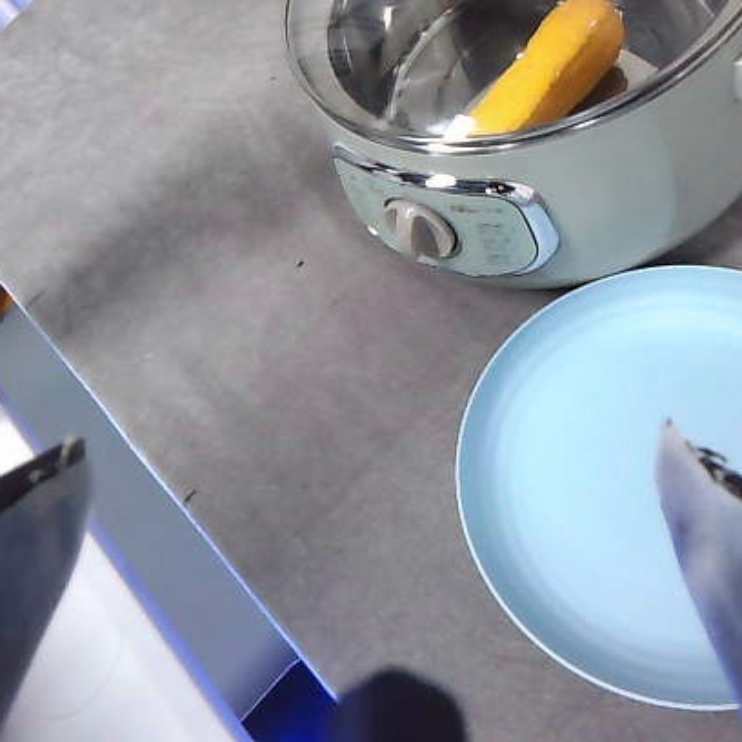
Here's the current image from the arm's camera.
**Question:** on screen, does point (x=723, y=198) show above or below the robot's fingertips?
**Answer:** In the image, point (x=723, y=198) is above the robot's fingertips.

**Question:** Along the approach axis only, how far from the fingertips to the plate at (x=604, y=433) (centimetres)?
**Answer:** About 23.8 centimetres, forward only.

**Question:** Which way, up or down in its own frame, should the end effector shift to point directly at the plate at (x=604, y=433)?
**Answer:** For pointing at the plate at (x=604, y=433), the required vertical shift in gripper coordinates is down.

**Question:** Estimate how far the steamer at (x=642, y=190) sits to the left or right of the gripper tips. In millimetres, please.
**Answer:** 118 millimetres to the right.

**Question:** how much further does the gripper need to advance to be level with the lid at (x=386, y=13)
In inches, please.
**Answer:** Estimated 15.2 inches.

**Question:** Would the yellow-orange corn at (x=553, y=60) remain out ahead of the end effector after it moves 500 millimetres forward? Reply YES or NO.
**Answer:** NO

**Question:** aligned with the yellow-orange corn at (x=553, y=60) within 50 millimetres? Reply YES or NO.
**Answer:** NO

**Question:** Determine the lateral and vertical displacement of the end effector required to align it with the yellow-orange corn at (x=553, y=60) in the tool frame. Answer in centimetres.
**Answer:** It's 8.8 centimetres to the right and 3.6 centimetres up in the gripper's frame.

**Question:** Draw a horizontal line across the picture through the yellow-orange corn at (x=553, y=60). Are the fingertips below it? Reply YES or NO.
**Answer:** YES.

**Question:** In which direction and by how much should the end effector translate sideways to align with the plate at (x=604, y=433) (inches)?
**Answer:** 4.3 inches to the right, roughly.

